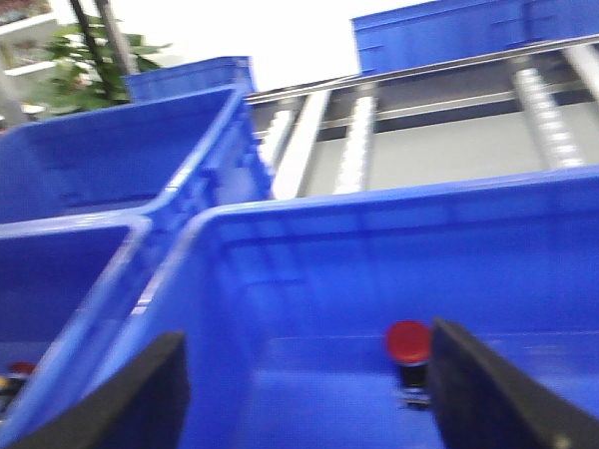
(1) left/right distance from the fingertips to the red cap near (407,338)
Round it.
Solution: right by 8 centimeters
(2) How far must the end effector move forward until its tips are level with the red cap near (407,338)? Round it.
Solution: 22 centimeters
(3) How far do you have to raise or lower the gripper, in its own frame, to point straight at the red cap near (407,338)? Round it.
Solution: down by 14 centimeters
